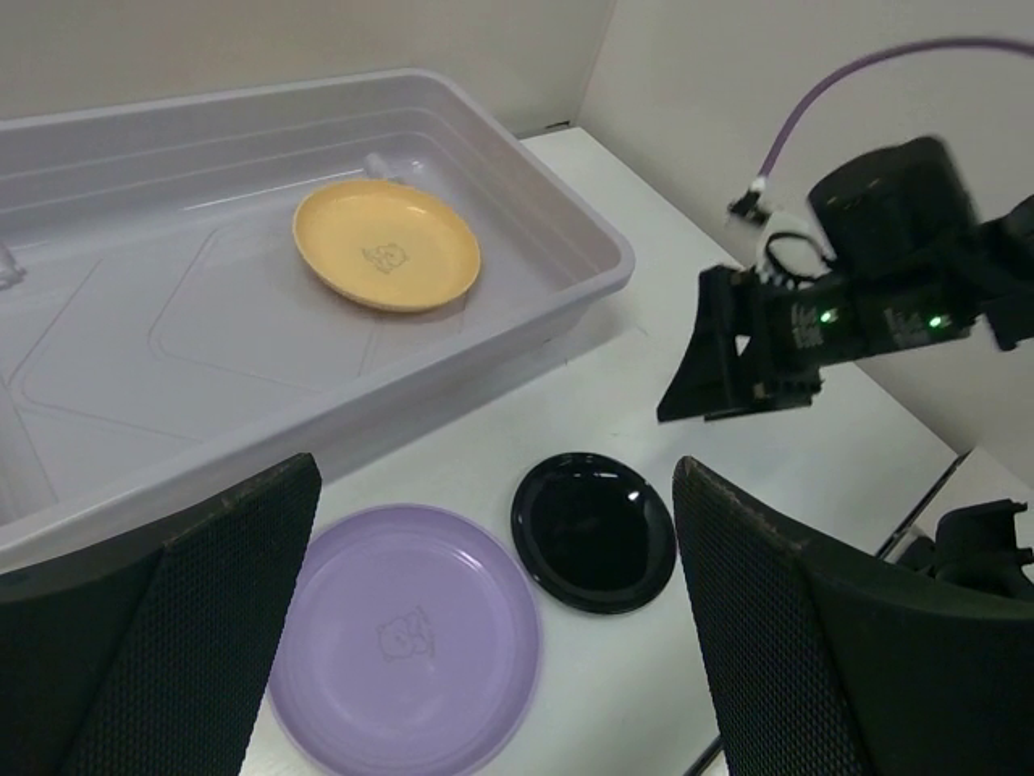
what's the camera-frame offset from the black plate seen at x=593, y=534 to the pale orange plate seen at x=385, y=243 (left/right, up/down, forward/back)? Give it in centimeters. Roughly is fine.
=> left 21cm, up 29cm, forward 15cm
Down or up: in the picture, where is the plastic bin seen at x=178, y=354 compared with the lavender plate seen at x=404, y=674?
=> up
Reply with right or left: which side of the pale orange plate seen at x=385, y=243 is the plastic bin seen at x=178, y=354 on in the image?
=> left
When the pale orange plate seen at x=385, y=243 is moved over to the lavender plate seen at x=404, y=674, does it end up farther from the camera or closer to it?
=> closer
